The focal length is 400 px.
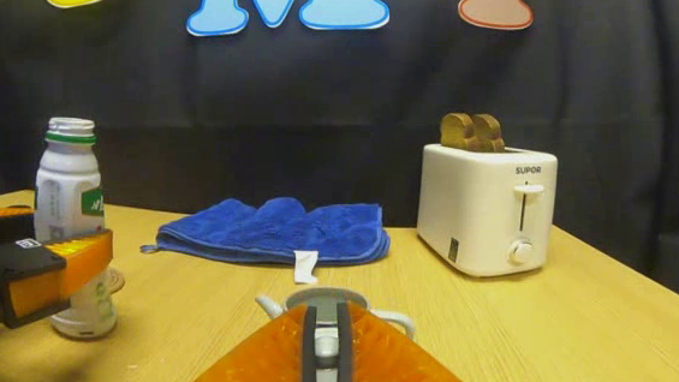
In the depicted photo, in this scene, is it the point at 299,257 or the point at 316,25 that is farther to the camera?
the point at 316,25

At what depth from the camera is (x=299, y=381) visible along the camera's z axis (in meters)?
0.094

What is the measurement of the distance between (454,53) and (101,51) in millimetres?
684

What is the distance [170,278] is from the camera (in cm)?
41.8

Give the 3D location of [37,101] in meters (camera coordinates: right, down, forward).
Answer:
(-0.662, -0.199, 0.627)

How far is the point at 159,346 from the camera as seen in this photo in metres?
0.275

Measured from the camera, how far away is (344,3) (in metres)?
0.587

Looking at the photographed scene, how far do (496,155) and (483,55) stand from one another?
30.6 cm

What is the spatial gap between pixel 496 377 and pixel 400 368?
0.204 m

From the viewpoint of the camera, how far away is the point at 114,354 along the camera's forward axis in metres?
0.247

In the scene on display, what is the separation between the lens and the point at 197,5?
0.590m

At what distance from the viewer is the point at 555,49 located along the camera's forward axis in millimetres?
599

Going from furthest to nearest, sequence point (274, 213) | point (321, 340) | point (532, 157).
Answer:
1. point (274, 213)
2. point (532, 157)
3. point (321, 340)

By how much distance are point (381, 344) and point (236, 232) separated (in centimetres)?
41.4

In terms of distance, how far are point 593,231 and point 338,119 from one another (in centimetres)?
53.2

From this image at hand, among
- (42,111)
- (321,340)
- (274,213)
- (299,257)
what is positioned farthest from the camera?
(42,111)

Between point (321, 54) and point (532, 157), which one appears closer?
point (532, 157)

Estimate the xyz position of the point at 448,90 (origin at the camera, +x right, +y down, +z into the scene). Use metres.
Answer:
(0.193, -0.193, 0.628)

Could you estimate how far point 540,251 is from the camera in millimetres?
426

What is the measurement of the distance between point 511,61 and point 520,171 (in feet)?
1.105

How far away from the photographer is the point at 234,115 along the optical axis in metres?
0.639

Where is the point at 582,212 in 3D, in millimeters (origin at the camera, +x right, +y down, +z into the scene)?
(456, 60, 618)

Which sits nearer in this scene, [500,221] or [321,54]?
[500,221]
